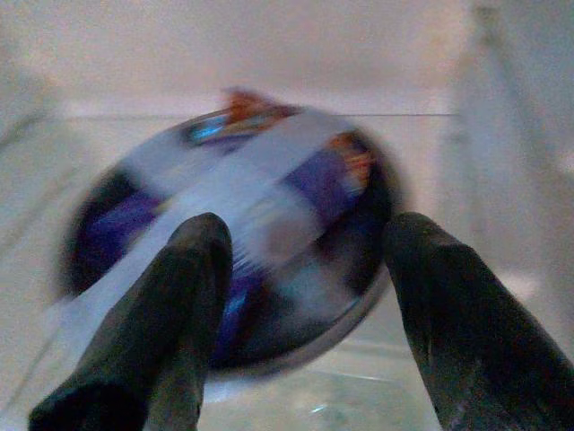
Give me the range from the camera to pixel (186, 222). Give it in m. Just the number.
0.10
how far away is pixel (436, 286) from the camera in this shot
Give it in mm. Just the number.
70
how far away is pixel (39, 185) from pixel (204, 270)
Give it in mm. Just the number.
407
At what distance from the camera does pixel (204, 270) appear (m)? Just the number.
0.07
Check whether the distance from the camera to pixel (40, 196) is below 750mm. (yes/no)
yes
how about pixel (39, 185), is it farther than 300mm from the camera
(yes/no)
yes
